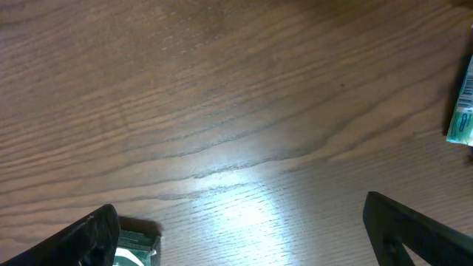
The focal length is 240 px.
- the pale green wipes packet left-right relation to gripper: right
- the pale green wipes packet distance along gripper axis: 10.8 cm
